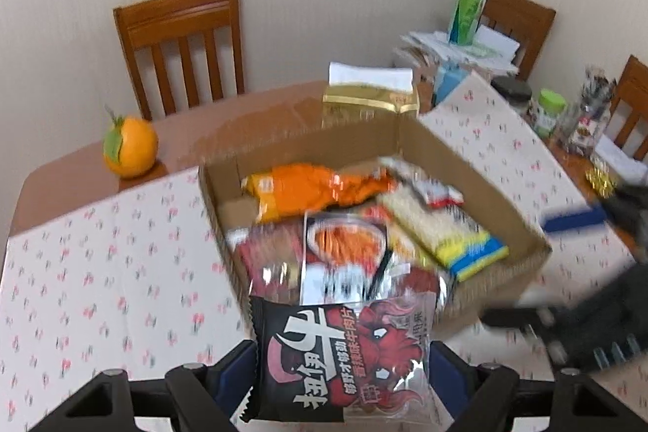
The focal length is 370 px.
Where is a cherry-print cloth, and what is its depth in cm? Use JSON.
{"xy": [123, 281], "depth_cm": 33.3}
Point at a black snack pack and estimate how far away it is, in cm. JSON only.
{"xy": [351, 359], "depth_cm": 14.1}
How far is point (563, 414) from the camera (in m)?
0.068
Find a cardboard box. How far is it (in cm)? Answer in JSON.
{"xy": [351, 147], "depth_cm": 42.1}
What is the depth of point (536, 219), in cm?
41.6
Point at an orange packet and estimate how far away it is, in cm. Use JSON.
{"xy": [291, 189], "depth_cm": 36.2}
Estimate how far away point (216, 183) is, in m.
0.366
